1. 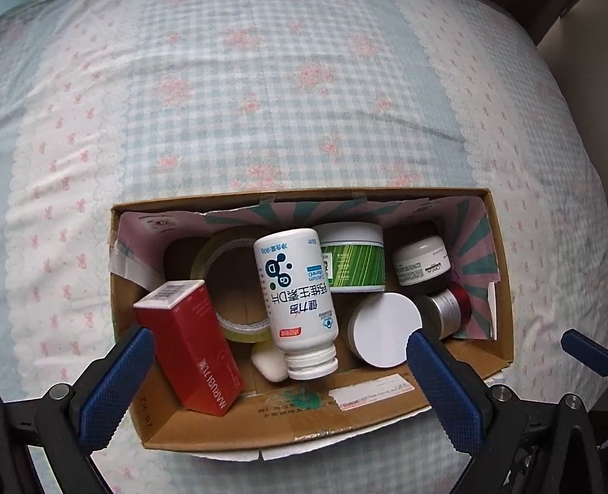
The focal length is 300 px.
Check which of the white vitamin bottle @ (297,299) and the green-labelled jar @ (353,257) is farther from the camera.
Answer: the green-labelled jar
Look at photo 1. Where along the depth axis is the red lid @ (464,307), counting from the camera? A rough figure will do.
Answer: about 26 centimetres
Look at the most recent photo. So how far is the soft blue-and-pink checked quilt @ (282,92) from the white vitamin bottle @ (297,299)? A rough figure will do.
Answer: about 24 centimetres
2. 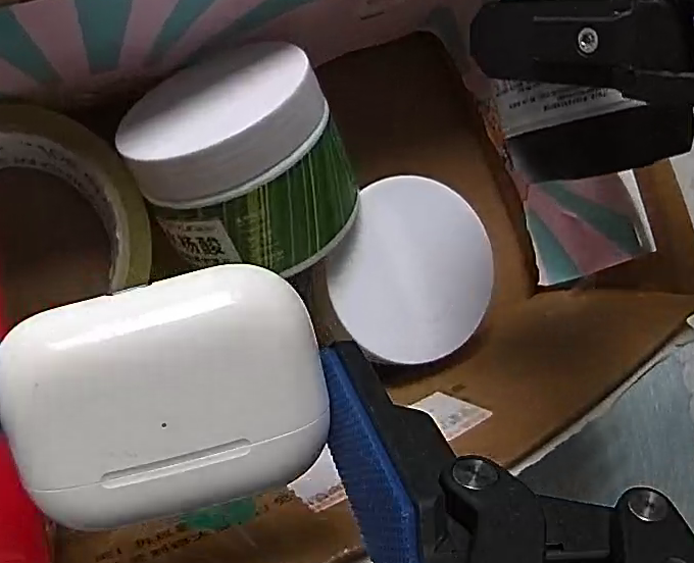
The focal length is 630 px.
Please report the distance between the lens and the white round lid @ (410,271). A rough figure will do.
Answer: about 23 centimetres
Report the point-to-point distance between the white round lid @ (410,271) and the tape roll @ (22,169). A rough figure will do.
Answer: about 15 centimetres
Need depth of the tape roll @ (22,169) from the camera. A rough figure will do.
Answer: about 21 centimetres
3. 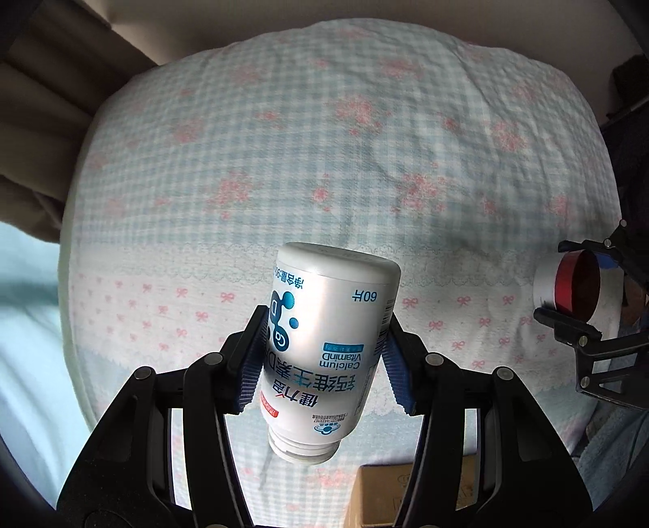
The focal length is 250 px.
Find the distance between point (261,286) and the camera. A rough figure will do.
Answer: about 25 centimetres
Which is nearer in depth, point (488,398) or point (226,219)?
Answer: point (488,398)
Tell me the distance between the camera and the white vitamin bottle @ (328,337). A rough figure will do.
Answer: about 8 centimetres
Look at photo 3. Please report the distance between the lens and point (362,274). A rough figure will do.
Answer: about 8 centimetres
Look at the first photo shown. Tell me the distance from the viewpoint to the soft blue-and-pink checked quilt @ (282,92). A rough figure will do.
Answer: about 31 centimetres
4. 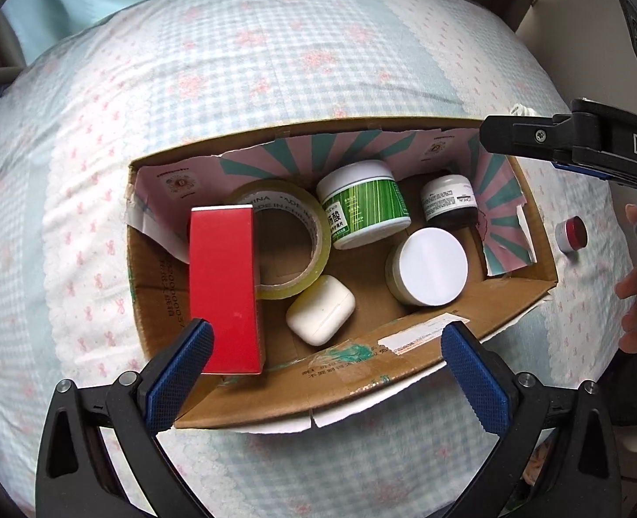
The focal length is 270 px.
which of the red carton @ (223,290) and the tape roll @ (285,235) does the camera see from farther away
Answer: the tape roll
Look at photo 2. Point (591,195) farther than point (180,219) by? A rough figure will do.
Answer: about 6 centimetres
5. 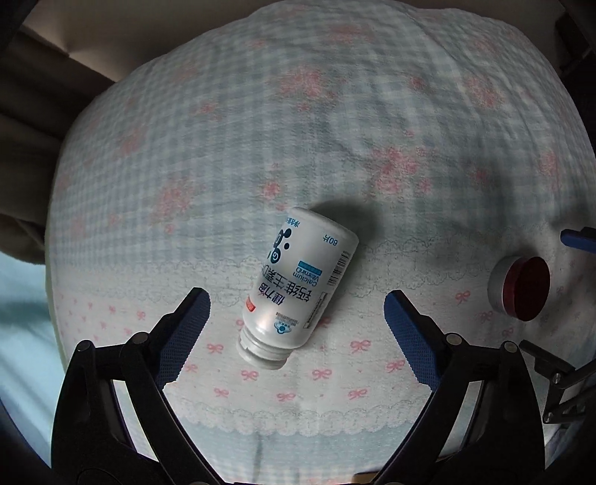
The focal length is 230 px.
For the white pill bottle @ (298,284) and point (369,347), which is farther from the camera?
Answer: point (369,347)
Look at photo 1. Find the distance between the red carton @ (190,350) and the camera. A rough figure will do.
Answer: about 19 centimetres
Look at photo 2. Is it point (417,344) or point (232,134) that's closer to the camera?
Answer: point (232,134)
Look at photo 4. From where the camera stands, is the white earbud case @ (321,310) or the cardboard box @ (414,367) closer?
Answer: the cardboard box
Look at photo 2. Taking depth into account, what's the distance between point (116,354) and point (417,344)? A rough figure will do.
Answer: about 15 centimetres
